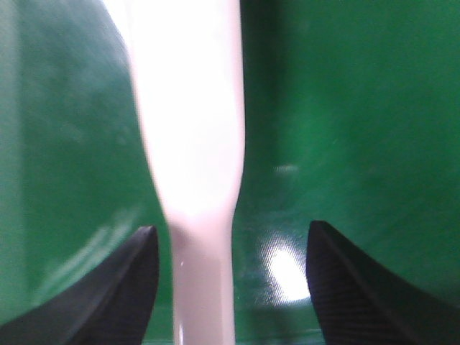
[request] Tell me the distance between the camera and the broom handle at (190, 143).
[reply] In camera coordinates, the broom handle at (190, 143) has a depth of 5.1 inches.
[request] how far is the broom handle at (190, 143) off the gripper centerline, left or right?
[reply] I need to move sideways to line up with the broom handle at (190, 143), and the move is 0.6 inches to the left.
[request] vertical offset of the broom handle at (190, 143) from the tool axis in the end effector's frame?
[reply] The vertical component of the broom handle at (190, 143)'s offset from the gripper axis, in the wrist image, is 1.2 inches up.
